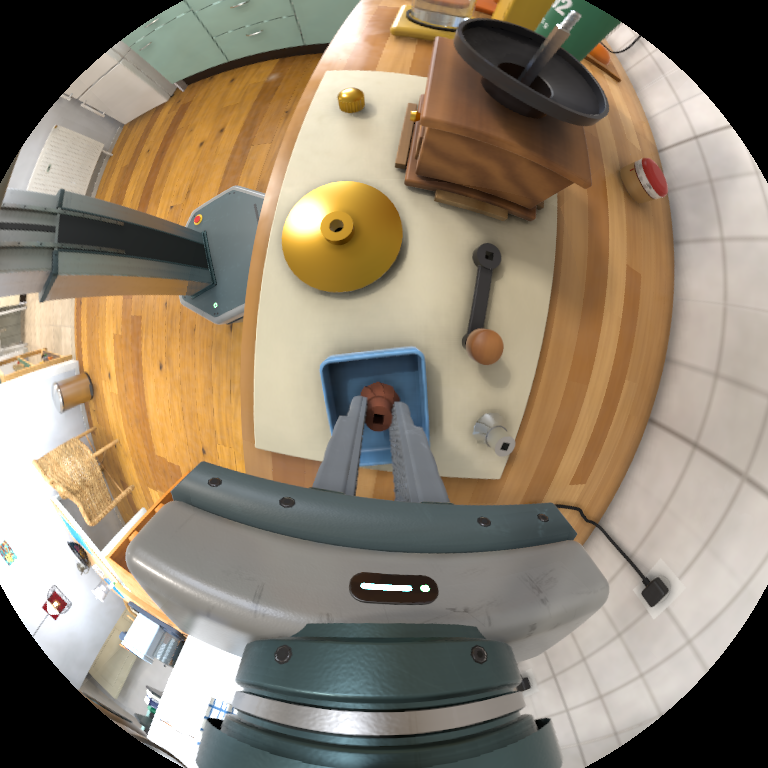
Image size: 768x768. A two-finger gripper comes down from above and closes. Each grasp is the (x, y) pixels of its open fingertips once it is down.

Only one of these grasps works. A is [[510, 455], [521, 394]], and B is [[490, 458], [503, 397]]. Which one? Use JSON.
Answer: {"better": "B", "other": "slips"}

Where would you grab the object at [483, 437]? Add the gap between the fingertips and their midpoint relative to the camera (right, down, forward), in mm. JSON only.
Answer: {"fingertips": [[488, 459], [493, 397]], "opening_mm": 68, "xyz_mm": [106, 46, 241]}

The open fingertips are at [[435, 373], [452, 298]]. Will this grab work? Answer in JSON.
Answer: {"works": false, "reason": "slips"}

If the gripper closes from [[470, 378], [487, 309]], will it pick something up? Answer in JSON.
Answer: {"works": true}

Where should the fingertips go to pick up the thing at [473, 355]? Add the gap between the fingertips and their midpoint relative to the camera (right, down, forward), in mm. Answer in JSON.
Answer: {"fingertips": [[466, 370], [483, 316]], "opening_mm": 49, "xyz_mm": [78, -34, 212]}

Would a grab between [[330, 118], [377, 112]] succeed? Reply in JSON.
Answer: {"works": false, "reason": "slips"}

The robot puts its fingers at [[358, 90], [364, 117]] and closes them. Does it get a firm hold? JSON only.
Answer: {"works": true}

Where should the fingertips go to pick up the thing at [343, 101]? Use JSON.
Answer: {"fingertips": [[329, 107], [375, 101]]}

